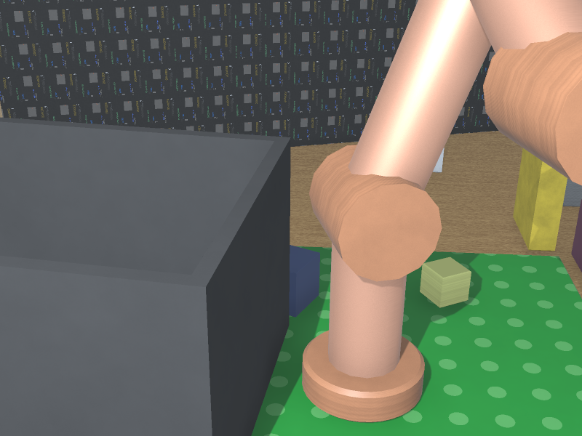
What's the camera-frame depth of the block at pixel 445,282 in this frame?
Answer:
roughly 0.88m
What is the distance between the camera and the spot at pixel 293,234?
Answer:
roughly 3.17m
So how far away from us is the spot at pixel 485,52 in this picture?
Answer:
roughly 0.61m
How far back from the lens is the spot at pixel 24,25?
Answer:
roughly 3.55m
